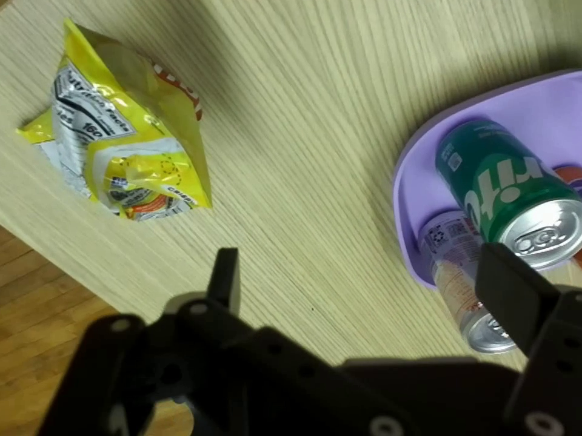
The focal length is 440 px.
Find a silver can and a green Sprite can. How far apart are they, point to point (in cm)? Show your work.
Silver can: at (450, 240), depth ≈ 35.0 cm
Green Sprite can: at (526, 209), depth ≈ 24.9 cm
Difference in the image plane ≈ 2.2 cm
Depth difference = 35.0 − 24.9 = 10.1 cm
Straight-line distance = √(difference in the image plane² + depth difference²) = √(2.2² + 10.1²) = 10.3 cm
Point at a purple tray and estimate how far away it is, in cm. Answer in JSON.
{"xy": [571, 112], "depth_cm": 32.5}
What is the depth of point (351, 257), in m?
0.400
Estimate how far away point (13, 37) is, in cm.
27.7
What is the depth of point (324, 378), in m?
0.084
